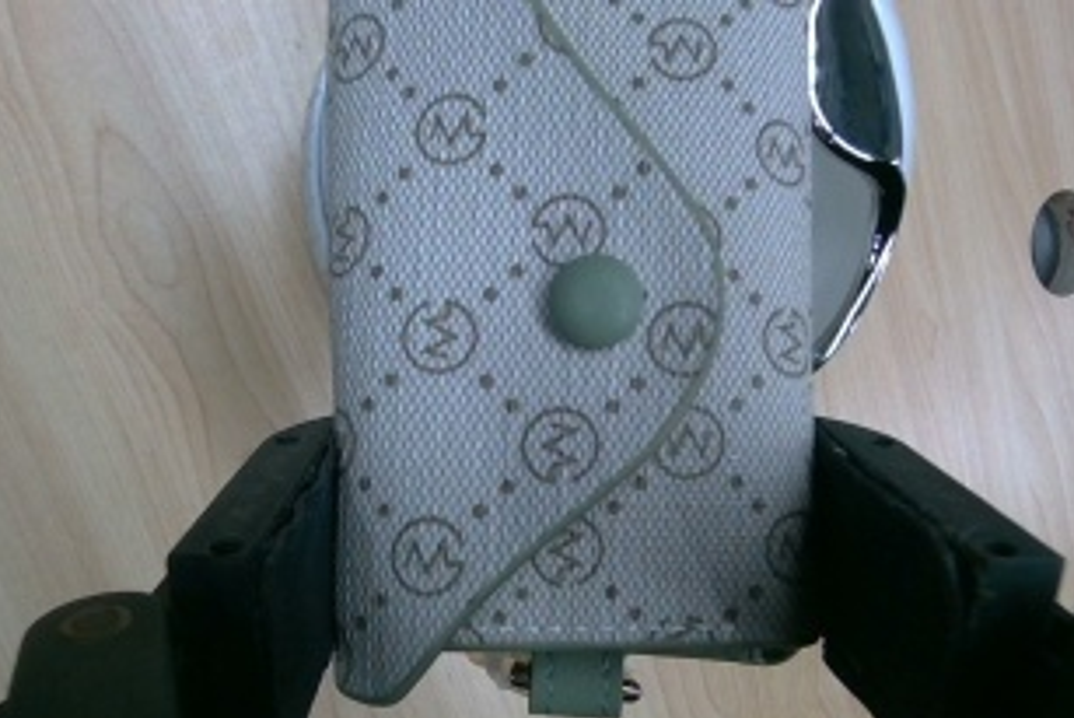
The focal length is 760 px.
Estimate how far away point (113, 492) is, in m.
0.213
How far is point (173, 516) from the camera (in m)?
0.220
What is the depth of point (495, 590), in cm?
8.5
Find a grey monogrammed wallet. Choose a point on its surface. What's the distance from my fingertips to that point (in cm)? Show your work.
Where the fingertips would meet: pixel (569, 464), depth ≈ 11.2 cm
Grey monogrammed wallet: pixel (564, 330), depth ≈ 8.3 cm
Ahead = object depth - fingertip depth = 8.3 - 11.2 = -2.9 cm
Right of the fingertips ≈ -0.3 cm
Down from the fingertips ≈ -1.6 cm
Total distance = sqrt(ahead^2 + right^2 + down^2) = sqrt((-2.9)^2 + (-0.3)^2 + (-1.6)^2) = 3.3 cm
